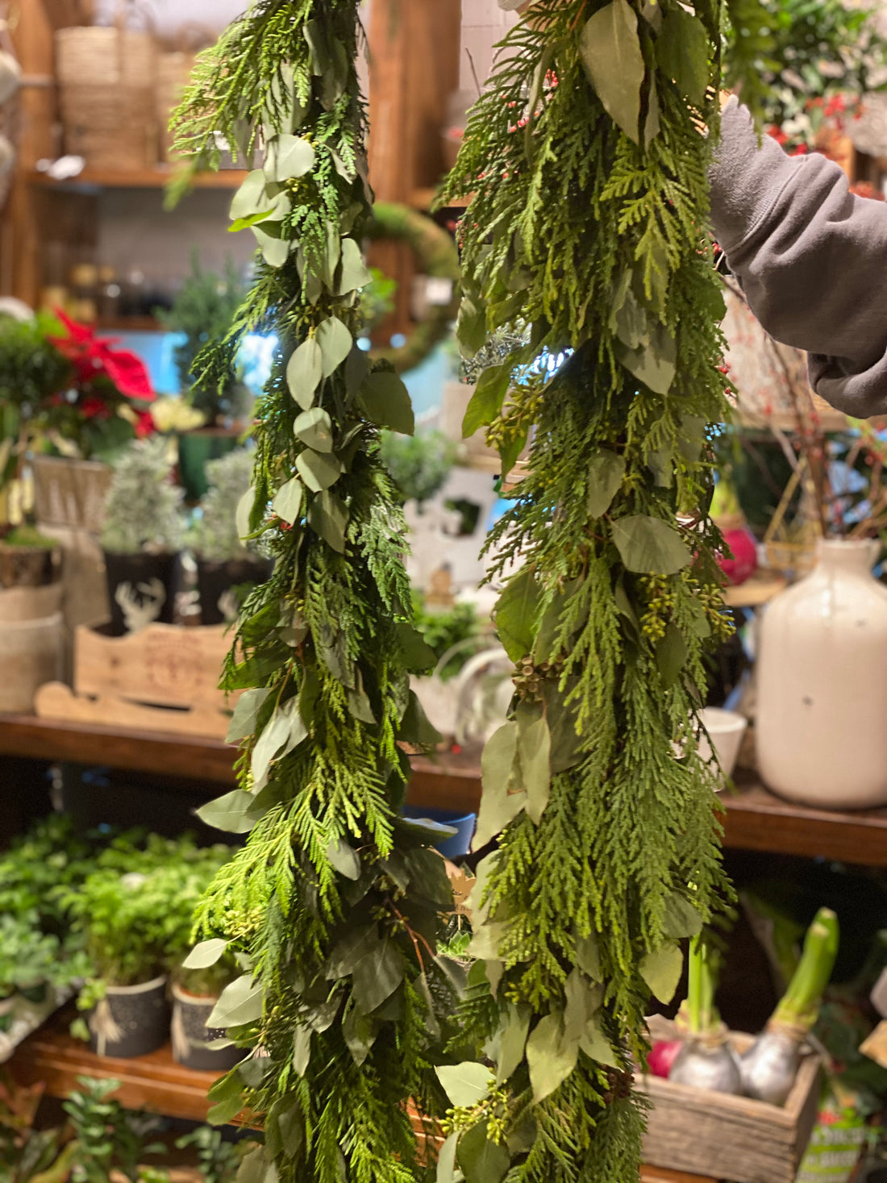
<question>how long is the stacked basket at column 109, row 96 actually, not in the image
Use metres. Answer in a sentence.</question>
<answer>Measured along its longest side, the stacked basket at column 109, row 96 is about 0.33 metres.</answer>
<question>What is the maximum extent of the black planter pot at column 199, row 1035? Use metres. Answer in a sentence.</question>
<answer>At full length, the black planter pot at column 199, row 1035 measures close to 0.15 metres.</answer>
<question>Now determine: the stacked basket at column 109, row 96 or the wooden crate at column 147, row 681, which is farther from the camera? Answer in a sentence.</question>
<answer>Comparing how far the stacked basket at column 109, row 96 and the wooden crate at column 147, row 681 are from the camera, the farther is the stacked basket.</answer>
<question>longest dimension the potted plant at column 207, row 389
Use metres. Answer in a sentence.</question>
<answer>In the real world, the longest dimension of the potted plant at column 207, row 389 is about 0.40 metres.</answer>
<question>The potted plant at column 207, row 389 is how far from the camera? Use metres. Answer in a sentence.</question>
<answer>The distance from the camera to the potted plant at column 207, row 389 is 3.11 metres.</answer>
